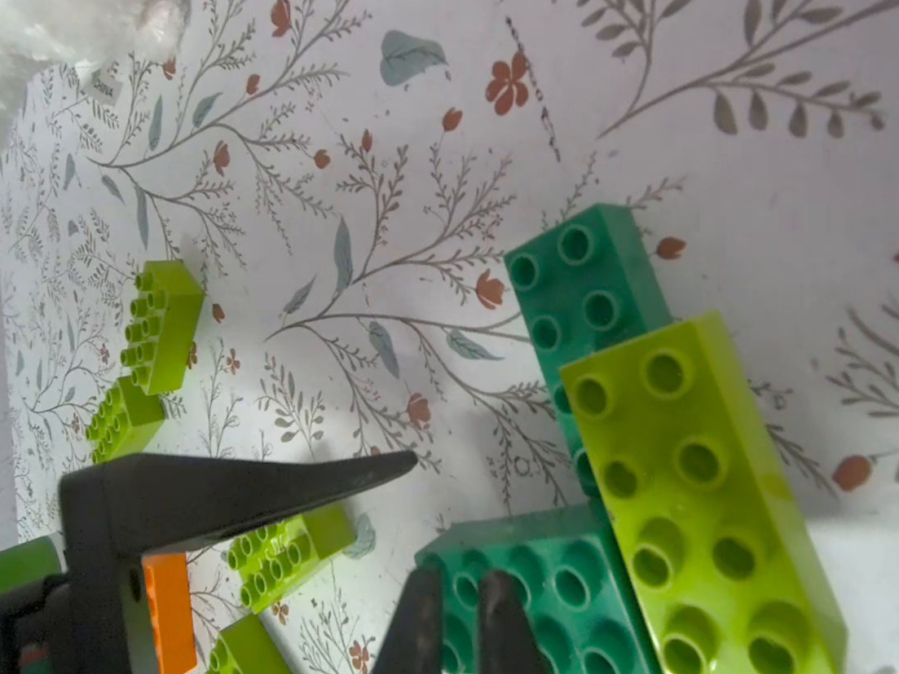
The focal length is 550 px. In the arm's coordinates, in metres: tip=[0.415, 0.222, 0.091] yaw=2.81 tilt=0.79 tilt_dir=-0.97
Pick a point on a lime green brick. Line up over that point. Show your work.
Lime green brick: at (745, 623)
Where the gripper would land: (566, 529)
Gap right in the image ≈ 0.037 m
Gap up in the image ≈ -0.005 m
Image right, in the arm's axes = (cos(yaw), sin(yaw)) = (cos(2.81), sin(2.81)) = (-0.946, 0.326)
Image up, in the arm's axes = (-sin(yaw), cos(yaw)) = (-0.326, -0.946)
Move = gap right · image right + gap up · image up = 0.037 · (-0.946, 0.326) + (-0.005) · (-0.326, -0.946) = (-0.033, 0.017) m
Goal = tip + move = (0.415, 0.222) + (-0.033, 0.017) = (0.382, 0.239) m
Distance to move = √((-0.033)² + 0.017²) = 0.037 m
Lined up already (within 0.02 m)? 0.037 ≥ 0.02, so no
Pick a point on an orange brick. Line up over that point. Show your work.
Orange brick: at (174, 593)
Where the gripper would land: (566, 529)
Gap right in the image ≈ -0.272 m
Gap up in the image ≈ -0.122 m
Image right, in the arm's axes = (cos(yaw), sin(yaw)) = (cos(2.81), sin(2.81)) = (-0.946, 0.326)
Image up, in the arm's axes = (-sin(yaw), cos(yaw)) = (-0.326, -0.946)
Move = gap right · image right + gap up · image up = -0.272 · (-0.946, 0.326) + (-0.122) · (-0.326, -0.946) = (0.297, 0.027) m
Goal = tip + move = (0.415, 0.222) + (0.297, 0.027) = (0.712, 0.249) m
Distance to move = √(0.297² + 0.027²) = 0.298 m
Lined up already (within 0.02 m)? 0.298 ≥ 0.02, so no
